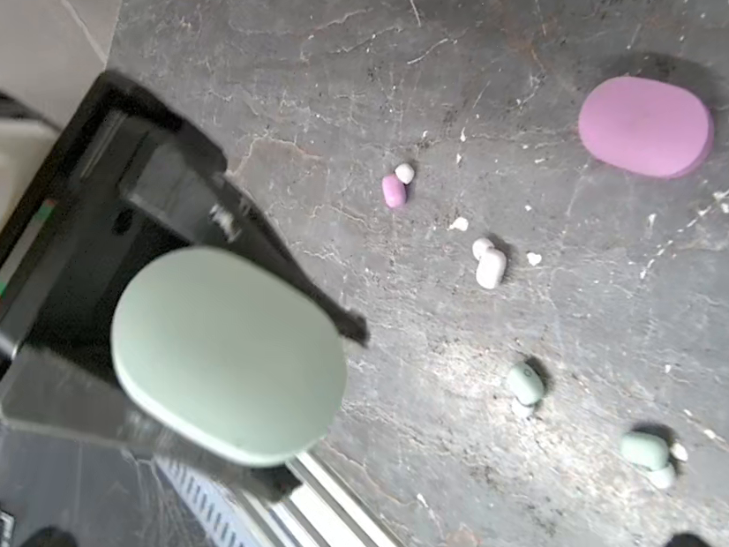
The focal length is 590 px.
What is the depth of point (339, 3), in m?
0.441
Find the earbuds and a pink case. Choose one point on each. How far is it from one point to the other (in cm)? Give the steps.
Earbuds: pixel (525, 381), depth ≈ 32.4 cm
Pink case: pixel (644, 125), depth ≈ 27.9 cm
Offset across the image ≈ 13.2 cm
Depth offset = 32.4 − 27.9 = 4.5 cm
Total distance = √(offset across the image² + depth offset²) = √(13.2² + 4.5²) = 13.9 cm
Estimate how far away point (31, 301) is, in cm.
16.2
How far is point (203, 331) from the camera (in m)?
0.147
